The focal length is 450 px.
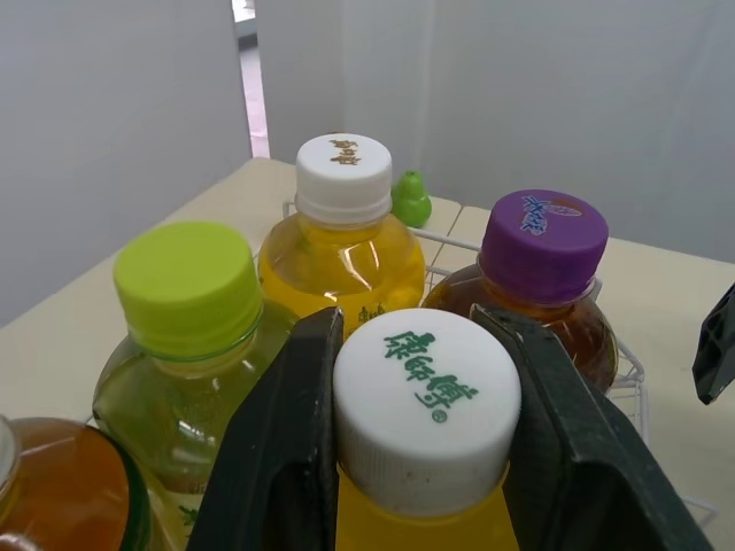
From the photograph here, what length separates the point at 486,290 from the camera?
0.468 feet

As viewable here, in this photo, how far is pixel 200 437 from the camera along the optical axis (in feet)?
0.380

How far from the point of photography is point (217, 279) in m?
0.102

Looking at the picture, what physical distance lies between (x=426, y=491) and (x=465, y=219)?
594 millimetres

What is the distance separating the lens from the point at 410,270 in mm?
168

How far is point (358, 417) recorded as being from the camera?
2.68 inches

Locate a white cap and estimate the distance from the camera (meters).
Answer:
(342,177), 0.138 meters

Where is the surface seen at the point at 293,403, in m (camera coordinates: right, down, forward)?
(-0.011, 0.018, 0.064)

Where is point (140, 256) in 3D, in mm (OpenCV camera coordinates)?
(-55, -5, 108)

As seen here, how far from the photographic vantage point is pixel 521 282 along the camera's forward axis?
0.398 feet

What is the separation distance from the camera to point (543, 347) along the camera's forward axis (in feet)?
0.251

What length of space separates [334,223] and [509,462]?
94 mm

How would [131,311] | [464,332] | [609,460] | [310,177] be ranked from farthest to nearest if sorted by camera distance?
[310,177], [131,311], [464,332], [609,460]

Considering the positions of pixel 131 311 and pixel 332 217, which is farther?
pixel 332 217

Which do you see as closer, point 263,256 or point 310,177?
point 310,177

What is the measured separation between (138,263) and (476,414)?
0.083 m

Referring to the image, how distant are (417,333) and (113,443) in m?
0.090

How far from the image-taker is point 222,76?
0.776 metres
